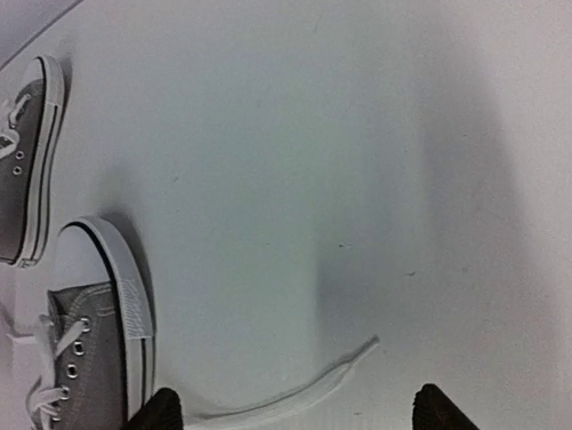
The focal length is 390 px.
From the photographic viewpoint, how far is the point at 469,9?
204 mm

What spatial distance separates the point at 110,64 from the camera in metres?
0.37

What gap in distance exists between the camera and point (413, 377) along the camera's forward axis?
0.582ft

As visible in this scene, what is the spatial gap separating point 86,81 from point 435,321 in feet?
1.34

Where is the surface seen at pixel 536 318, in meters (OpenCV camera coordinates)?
(0.118, 0.050, 0.157)

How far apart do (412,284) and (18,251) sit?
34.7 cm

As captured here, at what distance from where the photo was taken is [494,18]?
196 millimetres

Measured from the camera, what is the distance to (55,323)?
0.23 meters

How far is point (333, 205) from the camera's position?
218 millimetres

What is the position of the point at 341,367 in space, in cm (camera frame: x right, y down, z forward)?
(2.9, 8.0, 19.5)

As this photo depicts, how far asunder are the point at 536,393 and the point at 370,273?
0.11 metres

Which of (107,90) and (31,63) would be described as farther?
(31,63)

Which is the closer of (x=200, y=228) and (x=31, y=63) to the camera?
(x=200, y=228)

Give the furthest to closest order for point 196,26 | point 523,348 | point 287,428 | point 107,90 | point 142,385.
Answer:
point 107,90 → point 196,26 → point 142,385 → point 287,428 → point 523,348

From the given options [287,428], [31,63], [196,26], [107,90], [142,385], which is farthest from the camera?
[31,63]

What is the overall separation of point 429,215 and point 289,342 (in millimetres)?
102

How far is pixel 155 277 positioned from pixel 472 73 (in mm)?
243

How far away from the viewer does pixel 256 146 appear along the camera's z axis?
0.824 feet

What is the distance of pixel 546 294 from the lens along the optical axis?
0.16m

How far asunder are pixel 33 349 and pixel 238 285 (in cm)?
25.9

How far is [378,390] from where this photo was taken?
0.18 metres

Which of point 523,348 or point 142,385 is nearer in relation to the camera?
point 523,348

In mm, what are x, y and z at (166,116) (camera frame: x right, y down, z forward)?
(-97, -79, 300)
